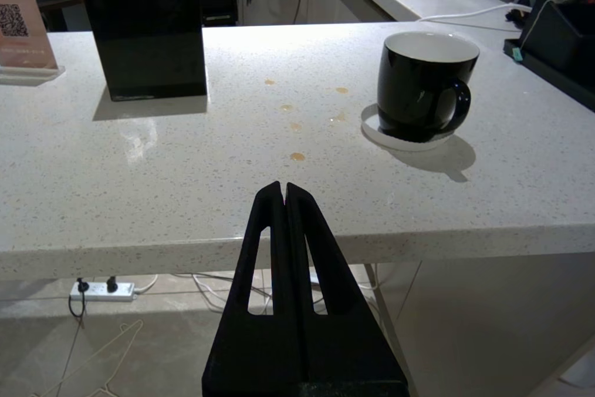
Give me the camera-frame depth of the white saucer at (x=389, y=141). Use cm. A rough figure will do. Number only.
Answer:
42
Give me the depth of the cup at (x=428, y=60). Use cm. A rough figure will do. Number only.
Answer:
38
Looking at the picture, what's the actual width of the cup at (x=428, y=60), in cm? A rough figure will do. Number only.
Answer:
9
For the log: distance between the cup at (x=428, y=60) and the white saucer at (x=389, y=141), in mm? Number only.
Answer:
89
